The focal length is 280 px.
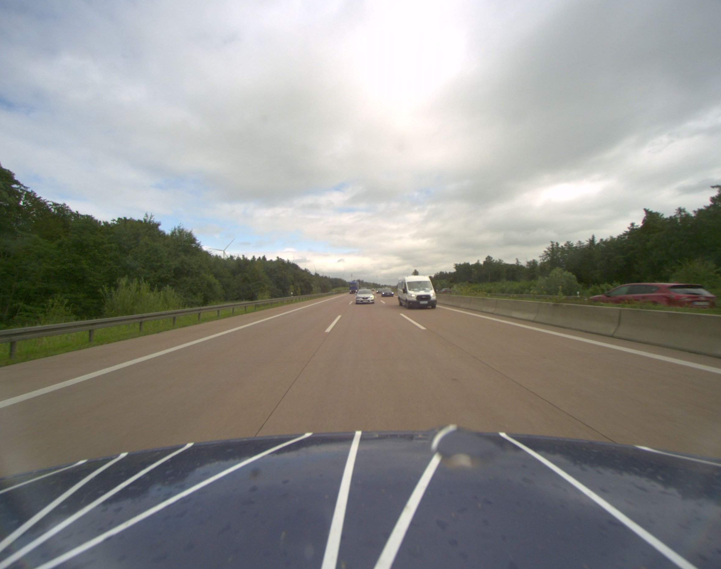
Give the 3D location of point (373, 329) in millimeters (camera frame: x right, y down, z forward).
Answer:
(508, 1777, 11023)

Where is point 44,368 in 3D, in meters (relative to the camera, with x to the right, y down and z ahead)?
(-7.48, 1.99, 6.55)

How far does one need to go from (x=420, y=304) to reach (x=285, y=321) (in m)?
13.9

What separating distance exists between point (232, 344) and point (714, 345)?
11.5m

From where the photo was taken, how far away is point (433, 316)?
580 inches

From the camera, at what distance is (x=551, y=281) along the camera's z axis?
75.9 meters

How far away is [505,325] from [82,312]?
144ft

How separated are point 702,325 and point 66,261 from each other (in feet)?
160

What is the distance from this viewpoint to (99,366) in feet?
21.5

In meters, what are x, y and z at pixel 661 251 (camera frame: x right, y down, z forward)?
(81.80, -8.88, 76.88)

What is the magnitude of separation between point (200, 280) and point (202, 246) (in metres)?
6.26

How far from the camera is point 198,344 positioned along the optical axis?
29.5 ft

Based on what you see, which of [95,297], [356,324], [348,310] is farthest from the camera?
[95,297]

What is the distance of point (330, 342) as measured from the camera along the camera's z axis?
861 centimetres

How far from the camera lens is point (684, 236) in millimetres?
75564

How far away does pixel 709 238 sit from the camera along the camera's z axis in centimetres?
6736

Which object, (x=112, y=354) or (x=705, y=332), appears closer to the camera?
(x=705, y=332)

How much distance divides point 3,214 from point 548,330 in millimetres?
65822

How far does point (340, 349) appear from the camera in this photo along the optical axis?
7.62 meters

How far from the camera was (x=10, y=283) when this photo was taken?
36.0 m

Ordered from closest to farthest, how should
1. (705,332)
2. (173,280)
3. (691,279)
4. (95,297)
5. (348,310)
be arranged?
(705,332)
(348,310)
(95,297)
(173,280)
(691,279)

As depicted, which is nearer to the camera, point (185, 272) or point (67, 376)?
point (67, 376)

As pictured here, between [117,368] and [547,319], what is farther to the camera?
[547,319]
